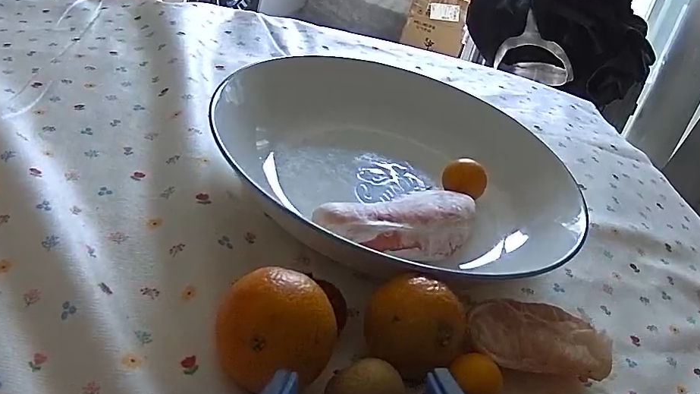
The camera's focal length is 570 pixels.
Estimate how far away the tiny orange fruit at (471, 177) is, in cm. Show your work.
Physical size ≈ 2.6 cm
Opposite edges: (444, 169), (487, 183)
Size in pixels = √((487 − 444)² + (183 − 169)²) = 45 px
Depth = focal length × physical size / size in pixels = 570 × 2.6 / 45 = 32.9 cm
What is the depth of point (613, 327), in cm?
28.2
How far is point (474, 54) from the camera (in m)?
1.27
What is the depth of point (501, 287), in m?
0.28
